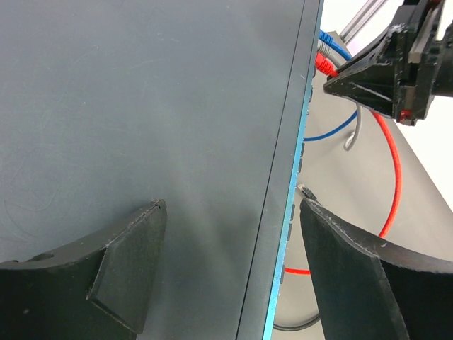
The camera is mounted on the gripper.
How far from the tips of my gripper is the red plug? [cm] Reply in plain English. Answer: I'd put it at 20.5 cm.
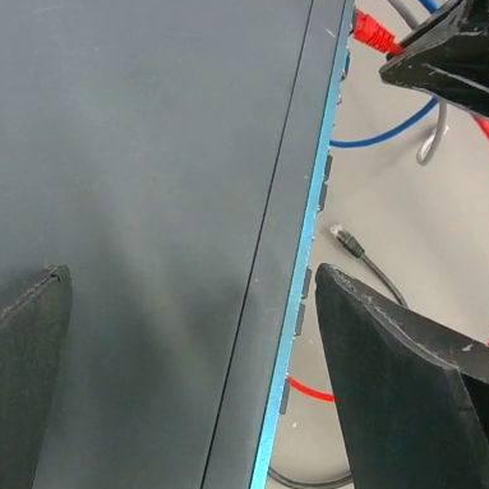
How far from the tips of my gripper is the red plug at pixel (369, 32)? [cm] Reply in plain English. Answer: I'd put it at 21.0 cm.
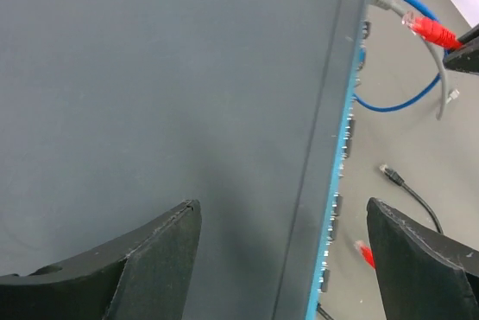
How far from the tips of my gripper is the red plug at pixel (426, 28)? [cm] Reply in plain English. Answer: I'd put it at 19.4 cm.
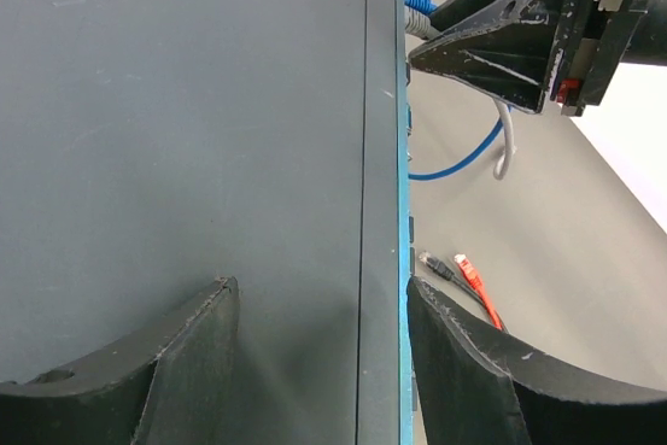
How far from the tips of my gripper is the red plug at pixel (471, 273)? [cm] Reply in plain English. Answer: I'd put it at 41.9 cm.
